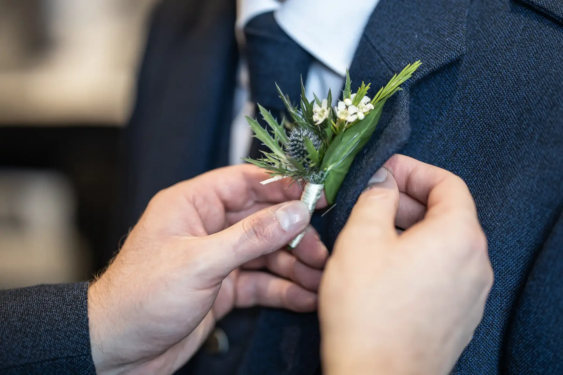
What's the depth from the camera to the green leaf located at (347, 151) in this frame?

37.8 cm

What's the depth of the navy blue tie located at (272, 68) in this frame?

46.7 cm

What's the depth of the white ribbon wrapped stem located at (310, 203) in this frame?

39.0 cm

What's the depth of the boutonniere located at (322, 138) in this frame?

38.0 cm

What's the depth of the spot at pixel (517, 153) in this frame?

37.2 cm

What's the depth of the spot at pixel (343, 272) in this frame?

32.6 cm

